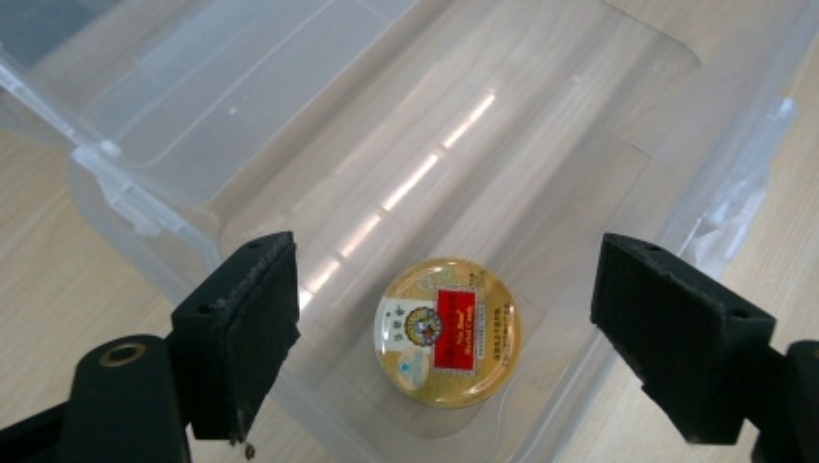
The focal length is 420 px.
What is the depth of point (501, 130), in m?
0.265
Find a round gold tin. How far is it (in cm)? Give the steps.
Pixel: (447, 330)
Opposite edges: (448, 259), (448, 406)
Apparent size = 406 − 259 = 147 px
Actual size ≈ 6.7 cm
Depth = focal length × actual size / apparent size = 420 × 6.7 / 147 = 19.1 cm
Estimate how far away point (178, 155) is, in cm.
25.8
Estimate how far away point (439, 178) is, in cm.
25.3
